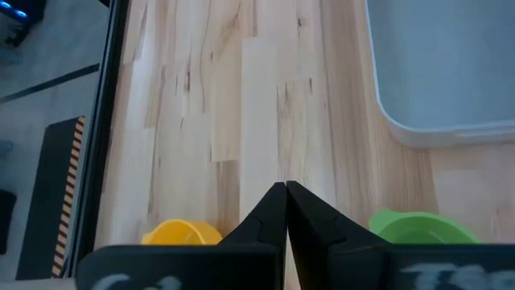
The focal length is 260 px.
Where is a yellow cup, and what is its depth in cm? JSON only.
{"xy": [178, 232], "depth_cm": 25.5}
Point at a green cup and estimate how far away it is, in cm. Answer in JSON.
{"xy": [405, 228], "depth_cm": 19.5}
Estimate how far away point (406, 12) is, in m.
0.241
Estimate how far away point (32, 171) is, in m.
2.041
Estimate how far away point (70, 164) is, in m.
1.849
